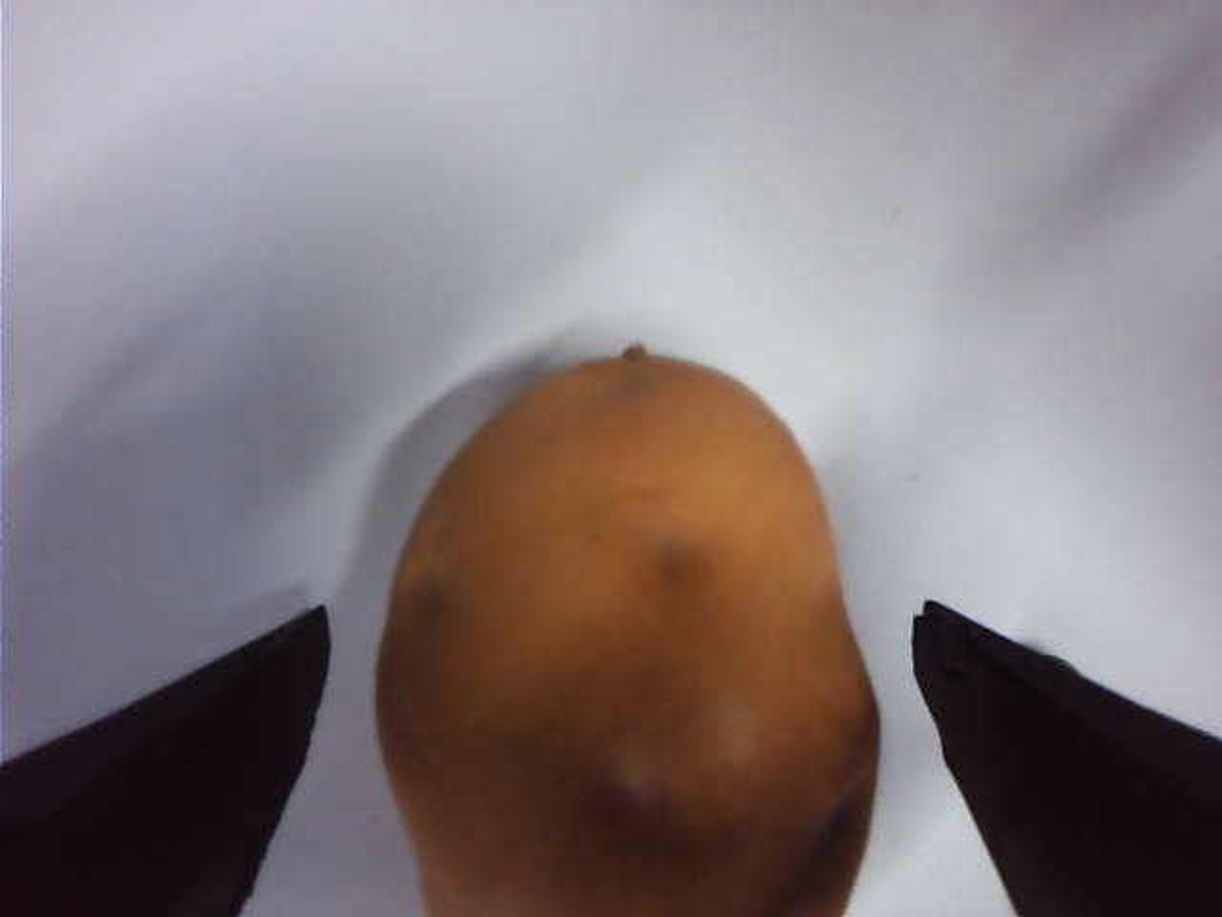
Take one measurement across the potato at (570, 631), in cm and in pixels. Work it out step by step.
Physical size ≈ 6.5 cm
Edges: (382, 631), (852, 631)
Apparent size = 852 - 382 = 470 px
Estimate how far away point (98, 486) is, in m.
0.156
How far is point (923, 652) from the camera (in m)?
0.115
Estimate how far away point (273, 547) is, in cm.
15.7
